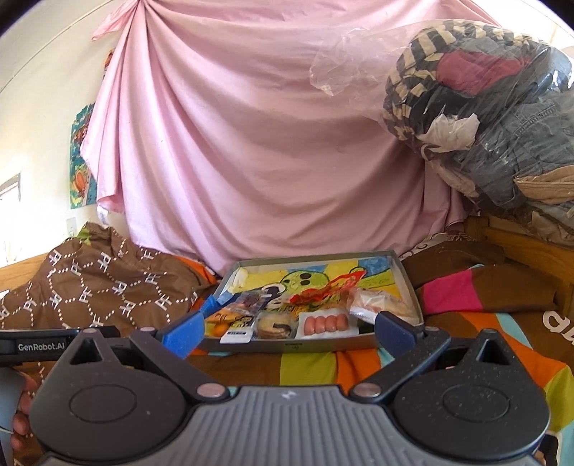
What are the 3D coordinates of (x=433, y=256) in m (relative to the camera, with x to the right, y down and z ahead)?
(0.267, 0.012, 0.445)

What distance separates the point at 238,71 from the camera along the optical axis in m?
0.569

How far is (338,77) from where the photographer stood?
47.3 centimetres

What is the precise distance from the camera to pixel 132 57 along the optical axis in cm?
54.8

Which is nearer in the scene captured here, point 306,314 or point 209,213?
point 306,314

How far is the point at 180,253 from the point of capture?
0.614 metres

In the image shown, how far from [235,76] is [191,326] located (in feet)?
2.198

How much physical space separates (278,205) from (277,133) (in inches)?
6.77

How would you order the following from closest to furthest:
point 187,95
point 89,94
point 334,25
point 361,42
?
point 361,42
point 334,25
point 187,95
point 89,94

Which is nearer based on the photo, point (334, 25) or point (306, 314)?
point (306, 314)

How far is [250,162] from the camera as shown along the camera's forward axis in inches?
23.22

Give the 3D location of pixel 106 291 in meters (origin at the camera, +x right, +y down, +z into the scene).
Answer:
(-0.354, 0.082, 0.422)

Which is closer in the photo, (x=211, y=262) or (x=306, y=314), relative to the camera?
(x=306, y=314)

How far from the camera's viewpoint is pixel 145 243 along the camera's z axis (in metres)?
0.600

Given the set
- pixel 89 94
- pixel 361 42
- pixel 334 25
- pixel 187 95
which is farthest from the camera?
pixel 89 94

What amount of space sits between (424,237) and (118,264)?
0.639 m

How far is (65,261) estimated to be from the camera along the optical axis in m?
0.397

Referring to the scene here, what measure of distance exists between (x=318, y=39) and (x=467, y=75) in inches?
15.44

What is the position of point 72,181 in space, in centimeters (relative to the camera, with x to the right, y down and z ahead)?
(-77.7, -24.2, 69.7)

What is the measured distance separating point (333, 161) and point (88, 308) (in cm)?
60.3

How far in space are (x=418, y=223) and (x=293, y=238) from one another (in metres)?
0.291

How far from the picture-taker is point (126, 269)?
423mm

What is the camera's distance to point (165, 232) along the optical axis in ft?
2.009
